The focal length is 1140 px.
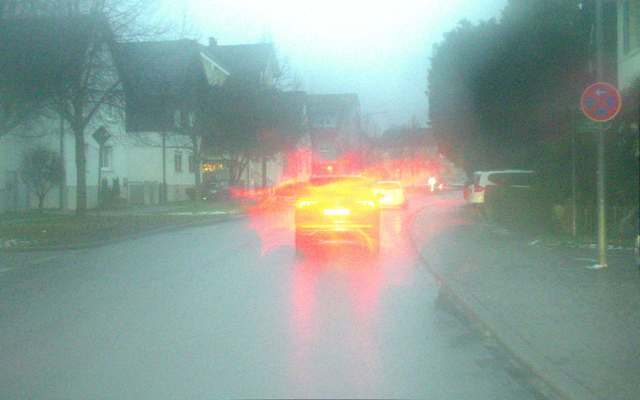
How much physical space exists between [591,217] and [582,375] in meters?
17.9

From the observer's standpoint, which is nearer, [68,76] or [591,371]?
[591,371]

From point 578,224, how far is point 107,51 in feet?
41.6

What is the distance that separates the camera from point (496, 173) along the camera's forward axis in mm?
38037

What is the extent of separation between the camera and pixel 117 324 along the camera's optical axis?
12.0 metres

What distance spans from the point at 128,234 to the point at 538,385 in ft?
75.3

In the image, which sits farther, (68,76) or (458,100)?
(458,100)

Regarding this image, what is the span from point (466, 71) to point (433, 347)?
30.7 metres

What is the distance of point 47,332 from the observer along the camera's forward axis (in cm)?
1151

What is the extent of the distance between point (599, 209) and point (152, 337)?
17.5 m

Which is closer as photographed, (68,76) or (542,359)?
(542,359)

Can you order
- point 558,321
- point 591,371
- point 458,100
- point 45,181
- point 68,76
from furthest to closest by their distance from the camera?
point 45,181 > point 458,100 > point 68,76 > point 558,321 > point 591,371

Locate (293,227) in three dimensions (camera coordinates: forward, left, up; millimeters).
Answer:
(23149, 502, -633)

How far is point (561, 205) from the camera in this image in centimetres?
2875

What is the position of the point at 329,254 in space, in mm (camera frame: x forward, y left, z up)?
(23102, -241, -1168)

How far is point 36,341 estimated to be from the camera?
10916 millimetres

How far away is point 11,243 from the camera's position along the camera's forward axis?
84.9 ft

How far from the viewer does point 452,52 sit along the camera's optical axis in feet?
138

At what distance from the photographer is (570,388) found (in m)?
8.36

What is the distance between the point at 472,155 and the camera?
146ft

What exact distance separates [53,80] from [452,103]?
16686mm

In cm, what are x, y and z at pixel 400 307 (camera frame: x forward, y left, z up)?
(1422, -102, -138)

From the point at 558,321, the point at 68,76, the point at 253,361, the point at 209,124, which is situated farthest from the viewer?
the point at 209,124
